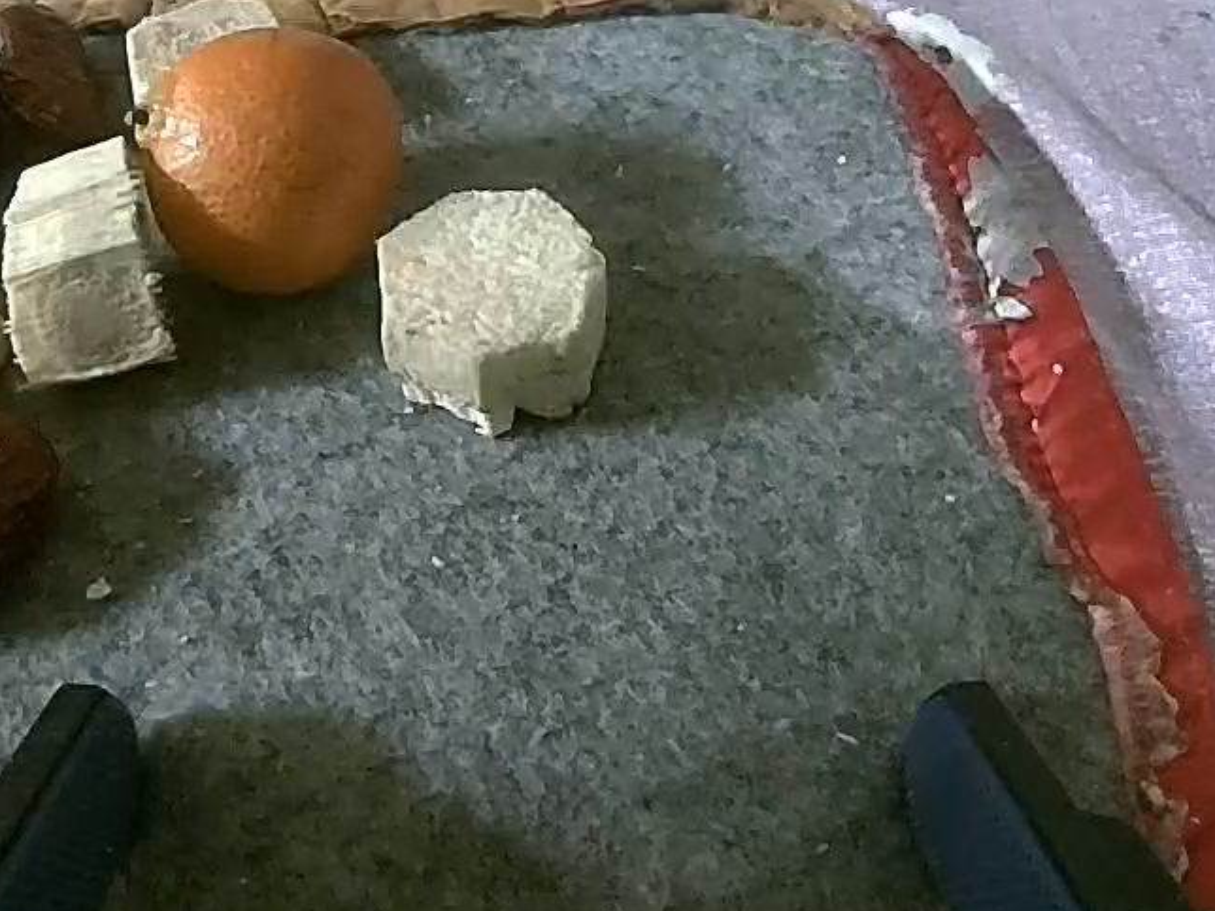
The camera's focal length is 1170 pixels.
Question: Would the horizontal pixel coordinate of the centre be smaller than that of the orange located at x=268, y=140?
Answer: no

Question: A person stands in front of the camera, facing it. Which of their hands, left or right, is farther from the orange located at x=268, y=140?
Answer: left

